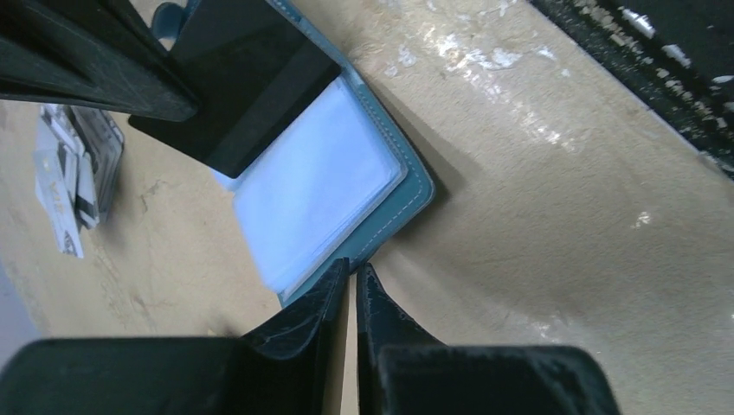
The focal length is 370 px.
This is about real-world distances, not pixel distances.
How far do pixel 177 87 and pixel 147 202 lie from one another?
168mm

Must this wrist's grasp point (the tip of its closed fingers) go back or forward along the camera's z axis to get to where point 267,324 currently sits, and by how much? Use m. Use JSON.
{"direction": "back", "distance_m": 0.063}

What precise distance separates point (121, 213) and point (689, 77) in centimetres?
36.3

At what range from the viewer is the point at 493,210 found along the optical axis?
138 millimetres

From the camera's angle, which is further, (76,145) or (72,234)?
(72,234)

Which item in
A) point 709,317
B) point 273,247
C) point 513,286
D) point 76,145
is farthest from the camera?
point 76,145

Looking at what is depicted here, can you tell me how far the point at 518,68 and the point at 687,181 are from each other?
60 millimetres

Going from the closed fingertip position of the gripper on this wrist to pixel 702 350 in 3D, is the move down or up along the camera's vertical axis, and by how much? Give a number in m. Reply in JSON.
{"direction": "down", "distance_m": 0.019}

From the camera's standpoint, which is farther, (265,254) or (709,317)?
(265,254)

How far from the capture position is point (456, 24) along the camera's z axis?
13.1cm

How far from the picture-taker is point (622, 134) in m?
0.112

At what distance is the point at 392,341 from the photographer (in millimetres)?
75

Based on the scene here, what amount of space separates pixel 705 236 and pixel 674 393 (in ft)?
0.175

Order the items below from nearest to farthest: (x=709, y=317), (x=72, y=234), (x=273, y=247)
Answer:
1. (x=709, y=317)
2. (x=273, y=247)
3. (x=72, y=234)

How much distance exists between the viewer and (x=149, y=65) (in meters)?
0.137

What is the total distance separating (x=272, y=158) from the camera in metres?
0.172

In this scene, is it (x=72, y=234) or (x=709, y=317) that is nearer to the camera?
(x=709, y=317)

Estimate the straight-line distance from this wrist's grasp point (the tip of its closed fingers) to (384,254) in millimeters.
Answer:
26

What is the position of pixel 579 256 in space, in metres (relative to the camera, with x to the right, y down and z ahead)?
(0.070, 0.016, 0.126)

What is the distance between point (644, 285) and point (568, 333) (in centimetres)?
3.0

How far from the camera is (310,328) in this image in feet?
0.271

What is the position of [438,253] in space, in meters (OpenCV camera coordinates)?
(0.027, 0.018, 0.155)

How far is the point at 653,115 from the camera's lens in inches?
4.21

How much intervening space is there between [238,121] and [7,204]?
53.2 centimetres

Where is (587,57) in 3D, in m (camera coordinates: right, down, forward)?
(0.066, -0.047, 0.113)

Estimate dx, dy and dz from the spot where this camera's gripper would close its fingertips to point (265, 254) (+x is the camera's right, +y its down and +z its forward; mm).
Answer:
(-43, -4, 27)

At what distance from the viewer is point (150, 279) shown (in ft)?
1.003
